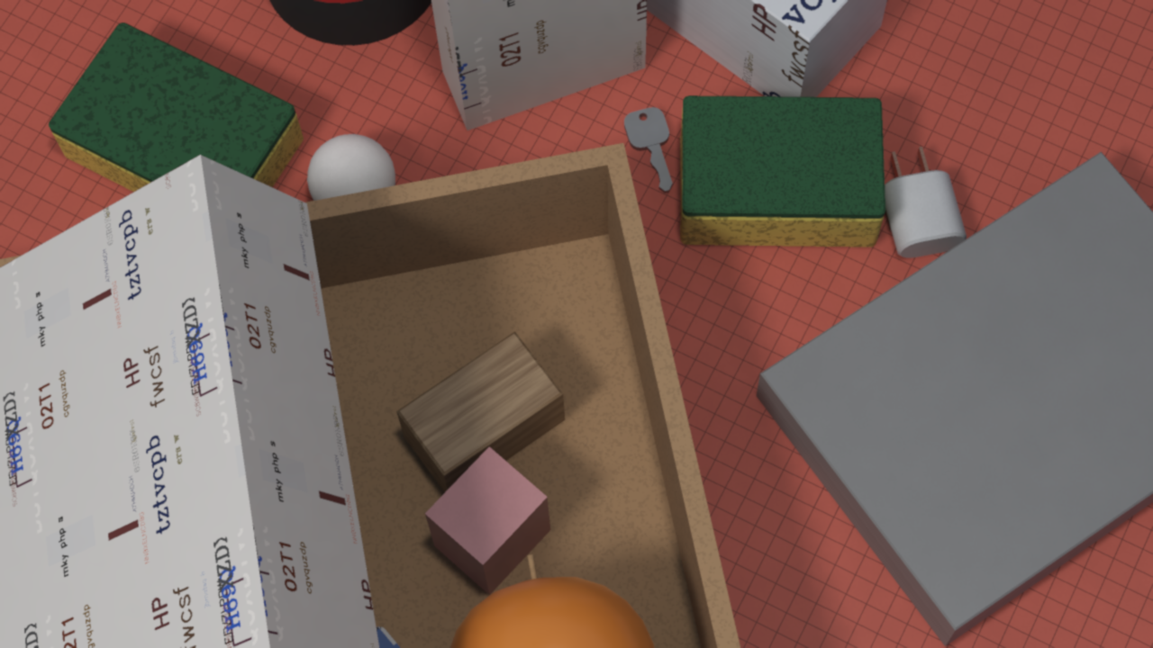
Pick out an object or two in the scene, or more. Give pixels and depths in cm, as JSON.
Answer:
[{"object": "block", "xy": [482, 410], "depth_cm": 89.8}, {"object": "ball", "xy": [349, 167], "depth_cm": 94.2}]

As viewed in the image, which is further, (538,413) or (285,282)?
(538,413)

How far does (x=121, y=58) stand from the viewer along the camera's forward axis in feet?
3.189

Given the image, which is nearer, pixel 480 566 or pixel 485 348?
pixel 480 566

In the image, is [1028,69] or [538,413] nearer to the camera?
[538,413]

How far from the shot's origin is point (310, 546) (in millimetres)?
749

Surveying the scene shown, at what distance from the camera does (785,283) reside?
0.960m

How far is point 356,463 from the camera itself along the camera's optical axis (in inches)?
36.56

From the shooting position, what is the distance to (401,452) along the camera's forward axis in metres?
0.930

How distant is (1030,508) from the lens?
88.7 cm

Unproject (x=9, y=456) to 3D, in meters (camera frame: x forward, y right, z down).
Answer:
(0.804, -0.215, 0.050)

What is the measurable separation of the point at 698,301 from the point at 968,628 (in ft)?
0.618

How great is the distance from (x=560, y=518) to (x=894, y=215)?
0.670ft

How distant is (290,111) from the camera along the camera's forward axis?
96.0cm

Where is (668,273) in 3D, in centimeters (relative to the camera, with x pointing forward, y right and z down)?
(96.3, 4.2, -2.3)

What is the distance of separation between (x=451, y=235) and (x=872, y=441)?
205 millimetres

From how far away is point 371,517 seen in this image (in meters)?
0.919

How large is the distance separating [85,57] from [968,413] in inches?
17.60
